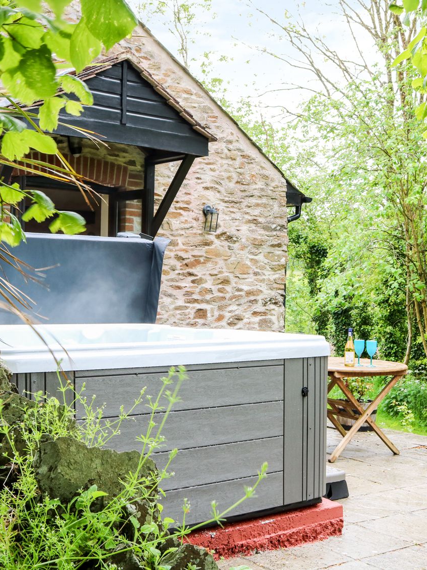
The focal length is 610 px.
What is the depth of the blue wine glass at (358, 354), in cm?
524.2
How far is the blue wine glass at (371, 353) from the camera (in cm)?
514.1
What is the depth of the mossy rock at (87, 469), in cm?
115.6
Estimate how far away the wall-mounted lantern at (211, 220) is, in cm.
587.5
